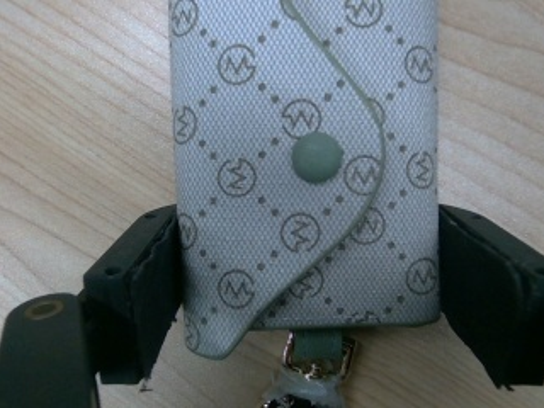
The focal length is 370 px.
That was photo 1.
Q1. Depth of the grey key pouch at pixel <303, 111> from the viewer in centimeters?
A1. It's about 6.8 centimetres away.

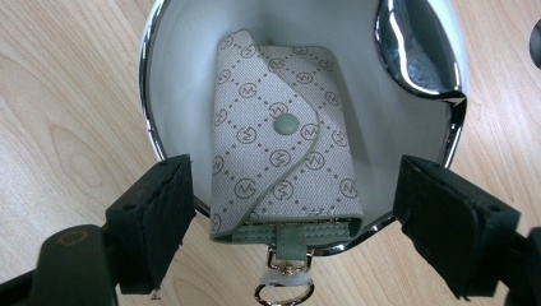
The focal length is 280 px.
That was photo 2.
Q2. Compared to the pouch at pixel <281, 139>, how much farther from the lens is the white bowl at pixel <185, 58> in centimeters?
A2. 2.2 centimetres farther.

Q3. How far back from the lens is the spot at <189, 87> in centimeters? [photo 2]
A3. The depth is 14.1 centimetres.

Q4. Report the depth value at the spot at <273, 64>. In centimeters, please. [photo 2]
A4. About 14.3 centimetres.

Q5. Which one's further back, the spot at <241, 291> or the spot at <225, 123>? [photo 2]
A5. That would be the spot at <241, 291>.

